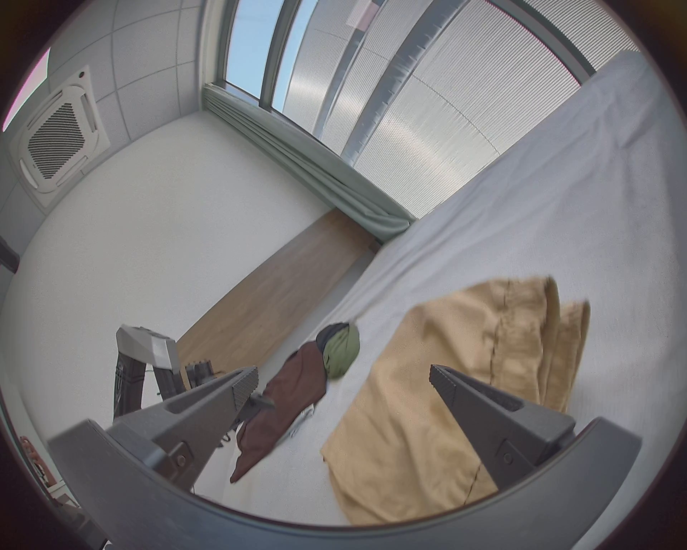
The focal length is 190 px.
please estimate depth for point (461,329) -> approximately 139 mm
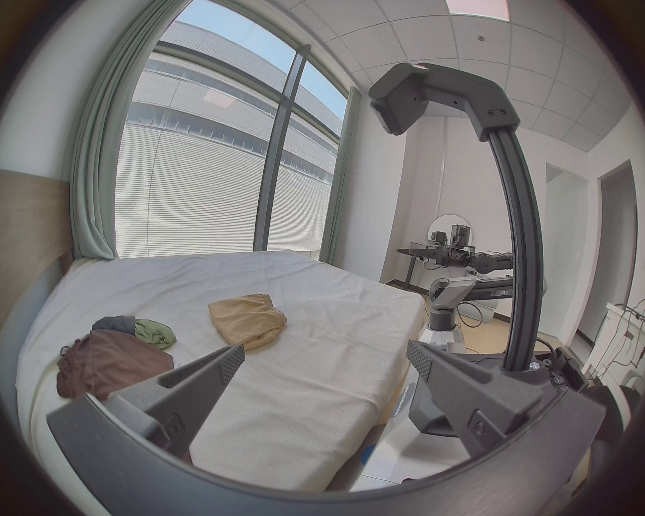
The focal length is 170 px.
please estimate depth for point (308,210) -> approximately 2147 mm
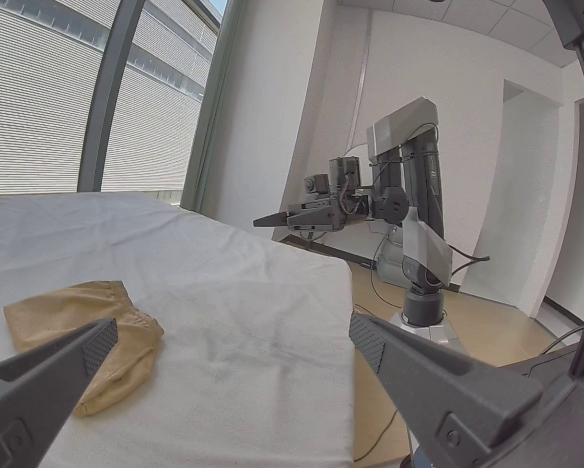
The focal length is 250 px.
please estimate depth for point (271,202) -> approximately 2168 mm
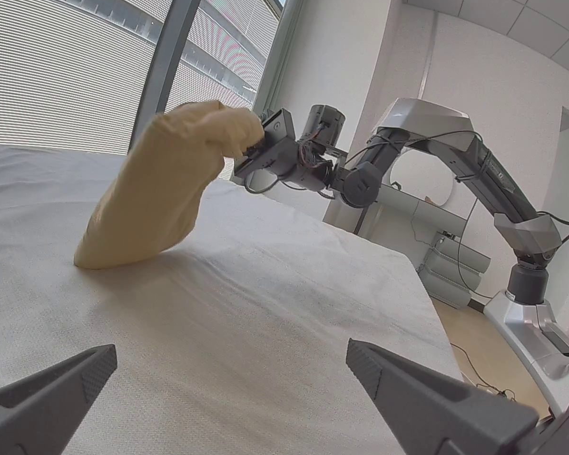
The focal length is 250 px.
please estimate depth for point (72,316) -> approximately 168 mm
